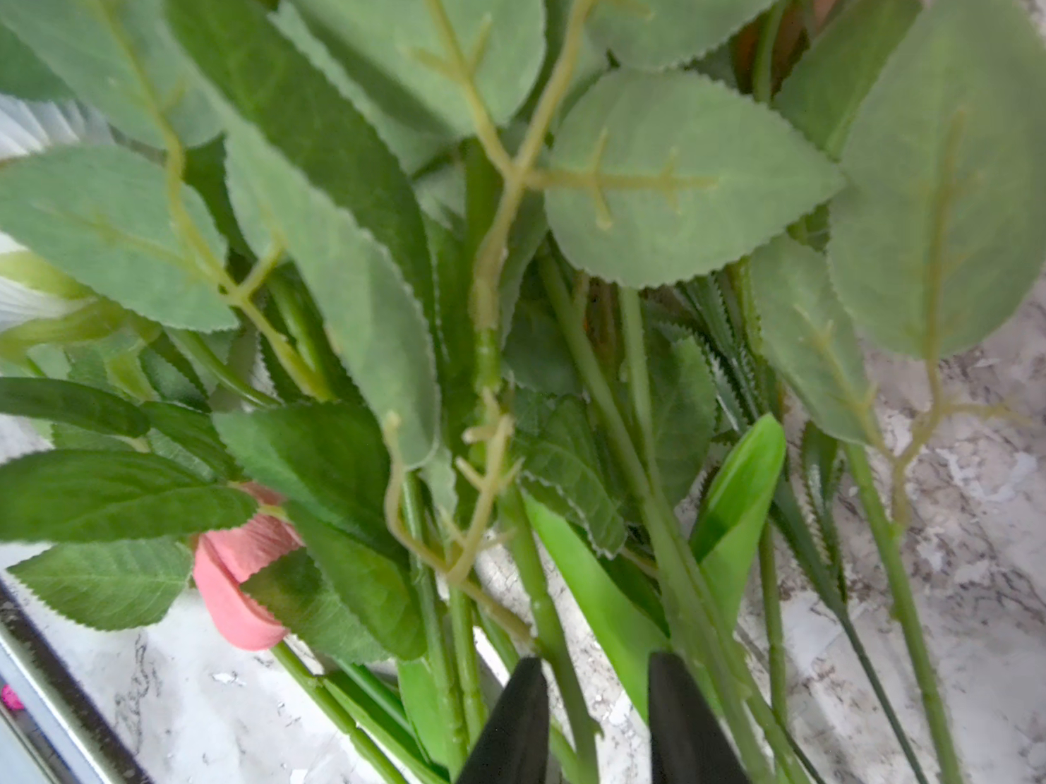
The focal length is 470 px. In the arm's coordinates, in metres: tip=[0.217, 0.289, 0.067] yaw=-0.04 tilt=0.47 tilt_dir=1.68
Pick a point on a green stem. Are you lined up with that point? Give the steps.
Green stem: pixel (886, 540)
Going straight down, the gripper lands at: (598, 624)
Gap right in the image ~ 0.075 m
Gap up in the image ~ 0.022 m
Image right, in the arm's axes = (cos(yaw), sin(yaw)) = (cos(-0.04), sin(-0.04)) = (0.999, -0.040)
Image up, in the arm's axes = (-sin(yaw), cos(yaw)) = (0.040, 0.999)
Move = gap right * image right + gap up * image up = 0.075 * (0.999, -0.040) + 0.022 * (0.040, 0.999) = (0.076, 0.019) m
Goal = tip + move = (0.217, 0.289) + (0.076, 0.019) = (0.293, 0.308) m
Distance to move = sqrt(0.076**2 + 0.019**2) = 0.078 m
Lined up (within 0.02 m)? 0.078 >= 0.02, so no
